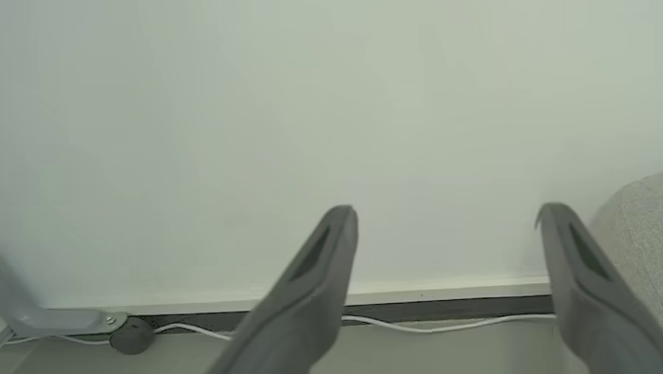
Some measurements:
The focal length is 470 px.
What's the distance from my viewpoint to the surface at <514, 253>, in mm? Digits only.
578

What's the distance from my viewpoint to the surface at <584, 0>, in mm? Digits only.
408

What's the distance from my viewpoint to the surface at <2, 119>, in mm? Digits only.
648

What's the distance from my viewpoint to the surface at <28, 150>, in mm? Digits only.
665

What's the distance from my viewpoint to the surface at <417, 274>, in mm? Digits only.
633

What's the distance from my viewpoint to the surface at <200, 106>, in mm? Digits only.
575

